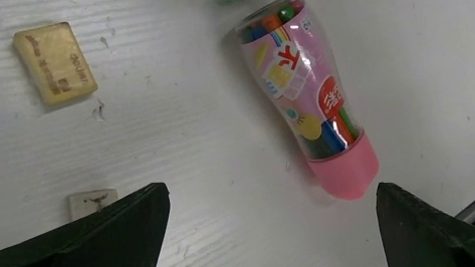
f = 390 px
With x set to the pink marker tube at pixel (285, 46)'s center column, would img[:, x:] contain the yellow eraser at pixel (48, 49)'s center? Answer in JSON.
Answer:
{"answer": "no"}
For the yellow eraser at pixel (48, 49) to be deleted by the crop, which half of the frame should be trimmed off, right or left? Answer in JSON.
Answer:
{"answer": "left"}
